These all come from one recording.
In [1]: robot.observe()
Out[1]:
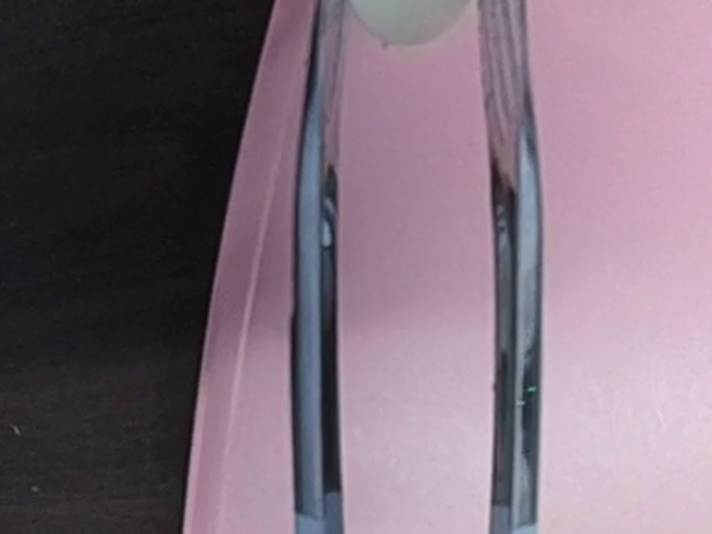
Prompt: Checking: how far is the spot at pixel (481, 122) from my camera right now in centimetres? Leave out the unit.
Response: 16.4

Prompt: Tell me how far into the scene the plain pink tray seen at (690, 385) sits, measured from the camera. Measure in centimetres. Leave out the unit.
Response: 17.7

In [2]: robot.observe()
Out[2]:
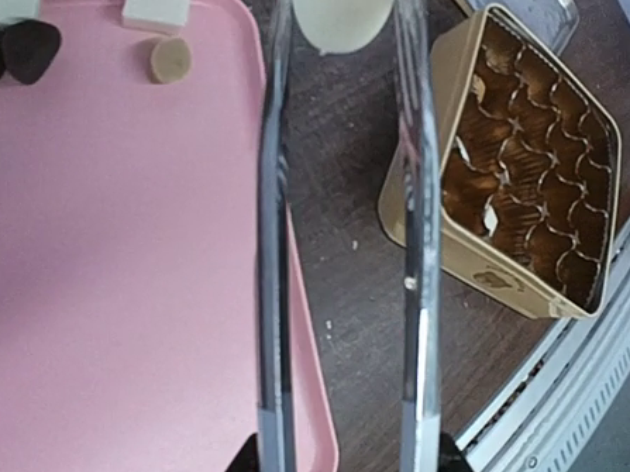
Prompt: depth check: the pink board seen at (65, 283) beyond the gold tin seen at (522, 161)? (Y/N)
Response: N.

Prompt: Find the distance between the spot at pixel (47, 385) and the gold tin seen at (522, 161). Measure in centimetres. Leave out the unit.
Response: 32.0

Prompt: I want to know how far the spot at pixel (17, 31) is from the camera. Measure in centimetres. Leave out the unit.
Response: 18.9

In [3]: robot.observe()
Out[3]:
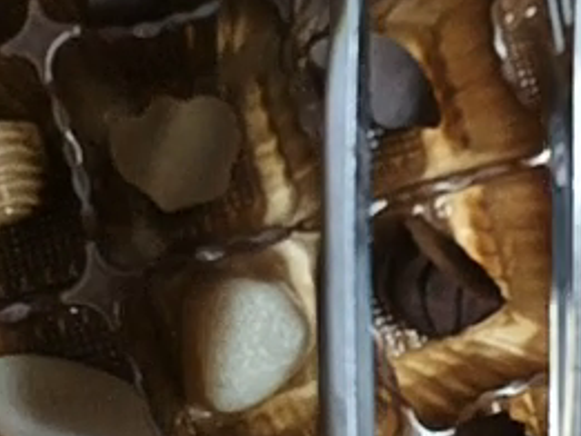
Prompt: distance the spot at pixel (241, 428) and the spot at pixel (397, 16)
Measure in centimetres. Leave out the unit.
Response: 9.3

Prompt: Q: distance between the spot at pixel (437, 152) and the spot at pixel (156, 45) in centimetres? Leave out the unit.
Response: 6.9

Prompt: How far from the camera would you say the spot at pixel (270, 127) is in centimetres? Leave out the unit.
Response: 15.2

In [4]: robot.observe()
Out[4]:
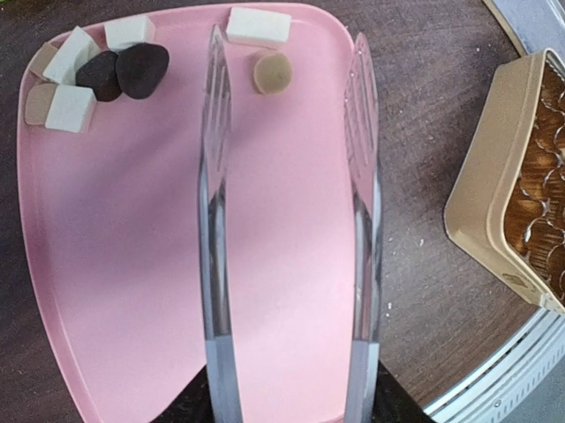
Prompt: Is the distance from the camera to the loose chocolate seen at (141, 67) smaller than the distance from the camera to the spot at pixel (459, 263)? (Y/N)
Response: Y.

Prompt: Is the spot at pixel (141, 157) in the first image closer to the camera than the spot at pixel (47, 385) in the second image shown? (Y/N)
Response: Y.

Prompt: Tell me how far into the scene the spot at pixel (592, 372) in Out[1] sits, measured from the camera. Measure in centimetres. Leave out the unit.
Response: 17.5

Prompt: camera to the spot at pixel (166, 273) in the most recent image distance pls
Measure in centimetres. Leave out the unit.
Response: 16.6

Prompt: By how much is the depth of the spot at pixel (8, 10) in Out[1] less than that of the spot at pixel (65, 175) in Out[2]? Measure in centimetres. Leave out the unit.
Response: 5.6

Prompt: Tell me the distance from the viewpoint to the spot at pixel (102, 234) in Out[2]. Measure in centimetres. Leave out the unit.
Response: 22.0

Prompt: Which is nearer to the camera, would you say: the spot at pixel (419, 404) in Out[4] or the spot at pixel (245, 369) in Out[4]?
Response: spot at pixel (245, 369) in Out[4]

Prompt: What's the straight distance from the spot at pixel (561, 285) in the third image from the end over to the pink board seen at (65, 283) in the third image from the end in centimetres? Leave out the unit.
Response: 30.3

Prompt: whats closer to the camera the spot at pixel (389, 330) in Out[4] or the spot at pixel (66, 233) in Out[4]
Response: spot at pixel (66, 233) in Out[4]

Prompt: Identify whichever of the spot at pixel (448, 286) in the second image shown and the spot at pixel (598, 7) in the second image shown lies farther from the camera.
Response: spot at pixel (598, 7) in the second image shown

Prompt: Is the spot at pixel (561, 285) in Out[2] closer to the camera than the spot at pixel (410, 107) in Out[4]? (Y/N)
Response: N.

